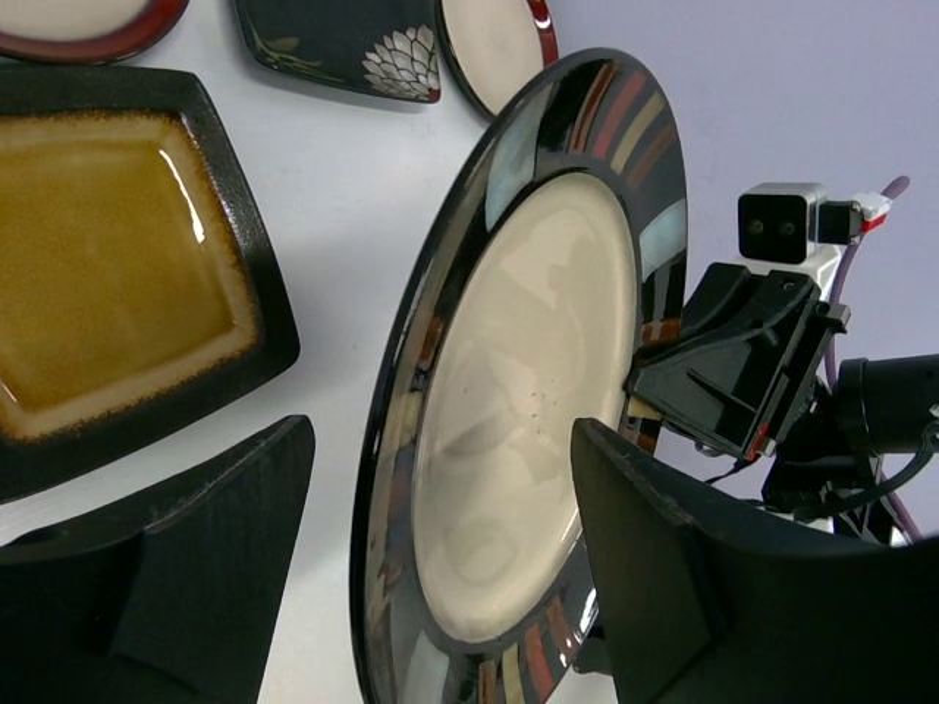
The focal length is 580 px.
Q: I need to know whether the black floral plate @ (373, 47) is less than 200 mm from the hand's fingertips.
A: no
